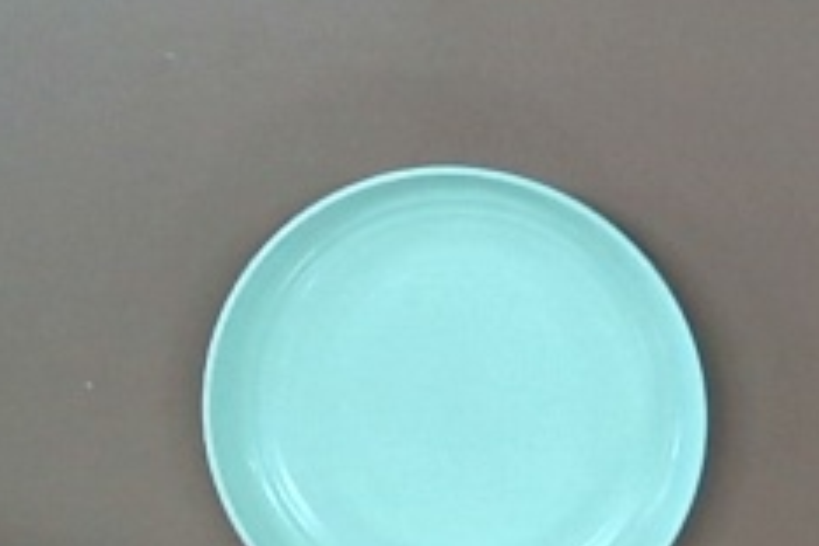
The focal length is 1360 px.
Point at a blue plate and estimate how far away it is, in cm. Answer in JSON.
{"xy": [453, 397], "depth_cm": 54.9}
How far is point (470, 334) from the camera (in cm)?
54.3
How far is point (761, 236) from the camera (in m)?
0.536
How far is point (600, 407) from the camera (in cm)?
54.5
